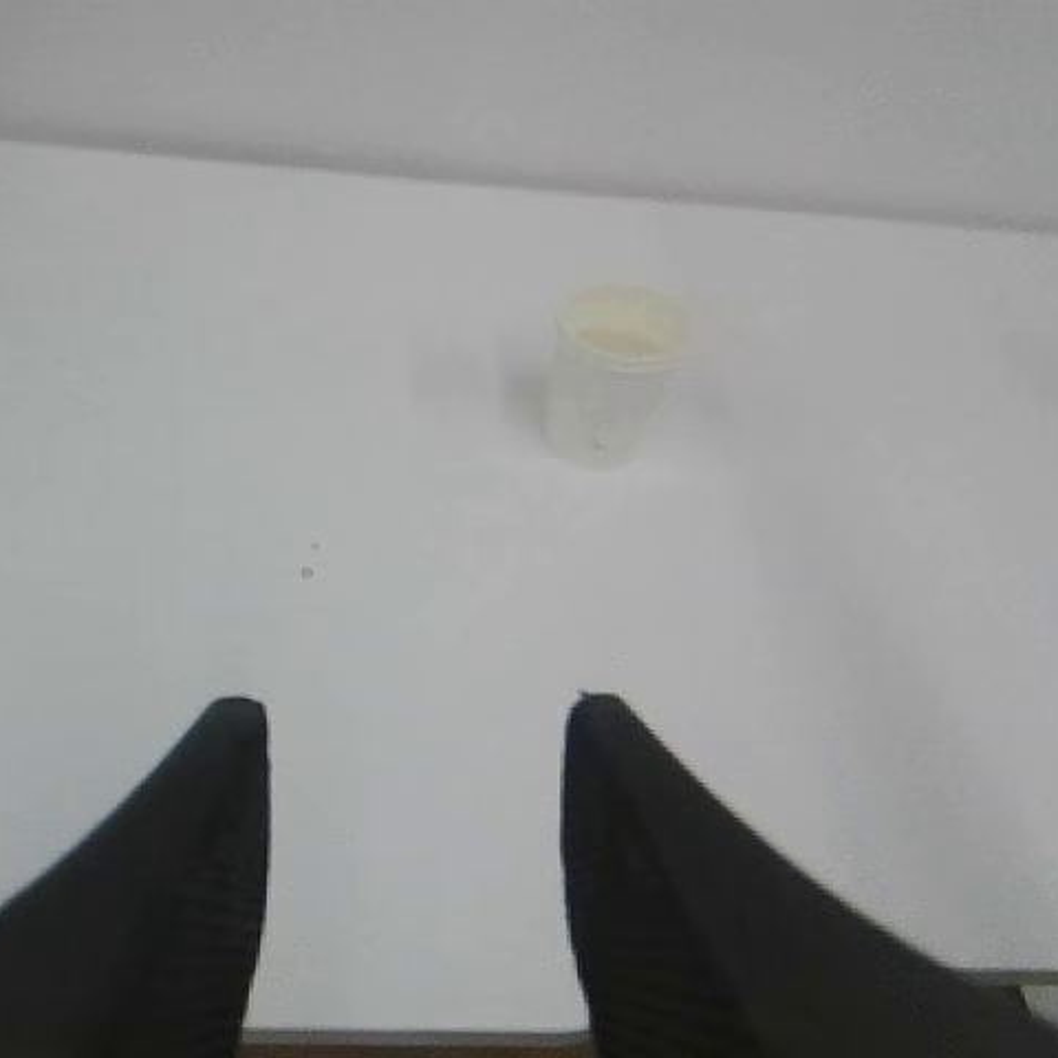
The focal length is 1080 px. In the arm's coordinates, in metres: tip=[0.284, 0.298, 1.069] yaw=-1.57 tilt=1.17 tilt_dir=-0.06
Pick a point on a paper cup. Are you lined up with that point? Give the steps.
Paper cup: at (616, 380)
Spot straight below the gripper: below the picture
Error right in the picture ~ 0.114 m
Error up in the picture ~ 0.305 m
Picture right, in the arm's axes = (cos(yaw), sin(yaw)) = (cos(-1.57), sin(-1.57)) = (0.001, -1.000)
Picture up, in the arm's axes = (-sin(yaw), cos(yaw)) = (1.000, 0.001)
Move = error right * picture right + error up * picture up = 0.114 * (0.001, -1.000) + 0.305 * (1.000, 0.001) = (0.305, -0.114) m
Goal = tip + move = (0.284, 0.298) + (0.305, -0.114) = (0.589, 0.184) m
Length of the move = sqrt(0.305**2 + (-0.114)**2) = 0.326 m
Lined up (within 0.02 m)? 0.326 >= 0.02, so no
